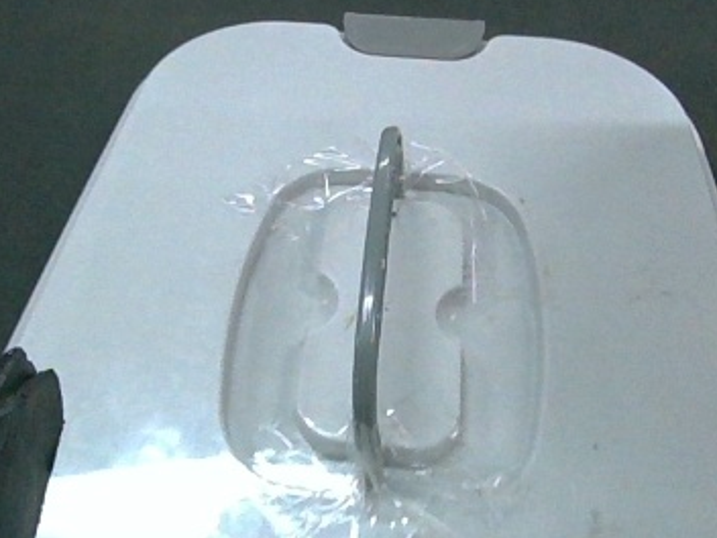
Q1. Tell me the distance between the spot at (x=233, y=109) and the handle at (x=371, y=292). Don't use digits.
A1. one hundred thirty-one millimetres

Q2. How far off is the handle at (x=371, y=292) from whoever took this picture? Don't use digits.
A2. two hundred twenty-two millimetres

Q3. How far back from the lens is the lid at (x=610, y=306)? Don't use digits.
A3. two hundred fifty-one millimetres

